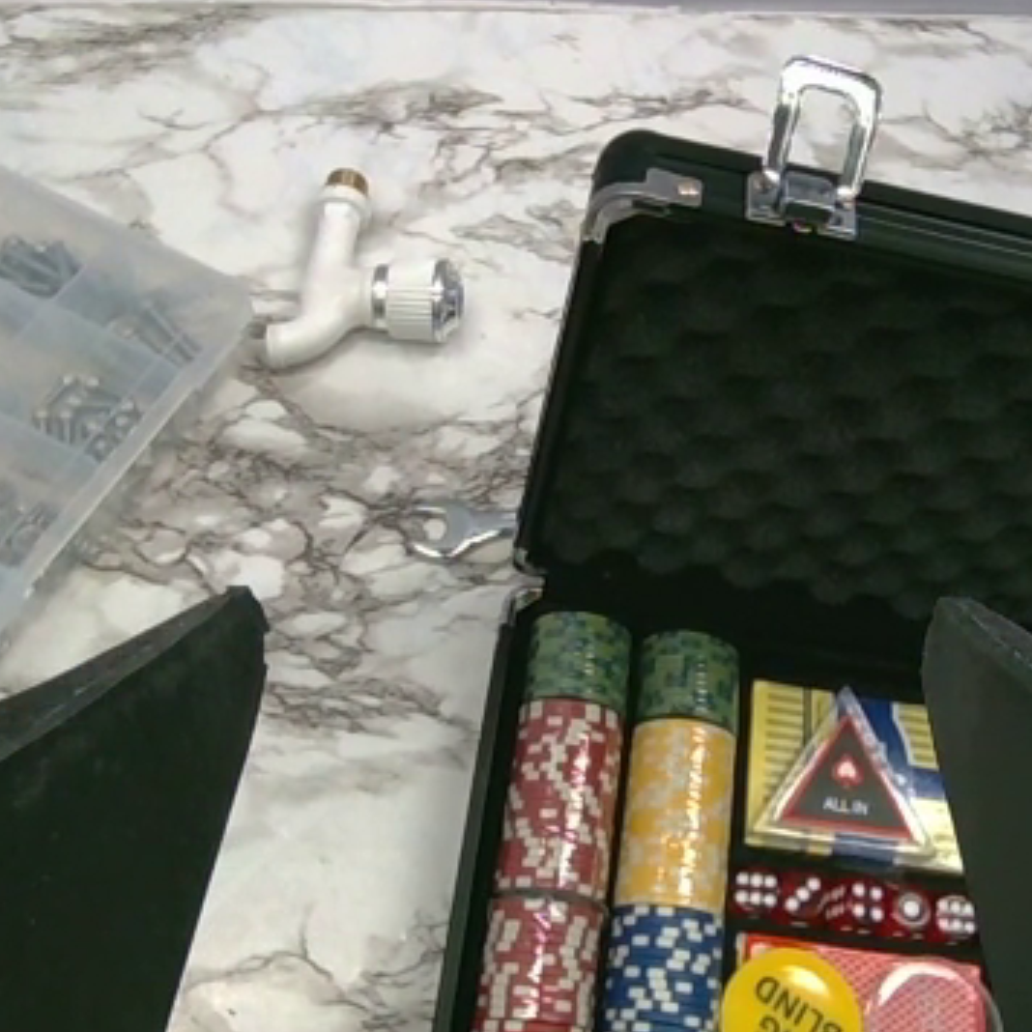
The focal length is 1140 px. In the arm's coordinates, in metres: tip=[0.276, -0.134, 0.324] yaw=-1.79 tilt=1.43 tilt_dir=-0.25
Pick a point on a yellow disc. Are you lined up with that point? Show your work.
Yellow disc: pixel (789, 1007)
Spot straight below the gripper: (453, 964)
Error right in the picture ≈ 0.116 m
Error up in the picture ≈ -0.010 m
Picture right, in the arm's axes = (cos(yaw), sin(yaw)) = (cos(-1.79), sin(-1.79)) = (-0.217, -0.976)
Picture up, in the arm's axes = (-sin(yaw), cos(yaw)) = (0.976, -0.217)
Move = error right × picture right + error up × picture up = 0.116 × (-0.217, -0.976) + (-0.010) × (0.976, -0.217) = (-0.035, -0.111) m
Target = tip + move = (0.276, -0.134) + (-0.035, -0.111) = (0.241, -0.245) m
Distance to move = √((-0.035)² + (-0.111)²) = 0.116 m
Lined up (within 0.02 m)? 0.116 ≥ 0.02, so no
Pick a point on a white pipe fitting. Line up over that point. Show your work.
White pipe fitting: pixel (410, 300)
Spot straight below the gripper: (453, 964)
Error right in the picture ≈ -0.044 m
Error up in the picture ≈ 0.275 m
Picture right, in the arm's axes = (cos(yaw), sin(yaw)) = (cos(-1.79), sin(-1.79)) = (-0.217, -0.976)
Picture up, in the arm's axes = (-sin(yaw), cos(yaw)) = (0.976, -0.217)
Move = error right × picture right + error up × picture up = -0.044 × (-0.217, -0.976) + 0.275 × (0.976, -0.217) = (0.278, -0.017) m
Target = tip + move = (0.276, -0.134) + (0.278, -0.017) = (0.554, -0.151) m
Distance to move = √(0.278² + (-0.017)²) = 0.279 m
Lined up to begin with (within 0.02 m)? 0.279 ≥ 0.02, so no
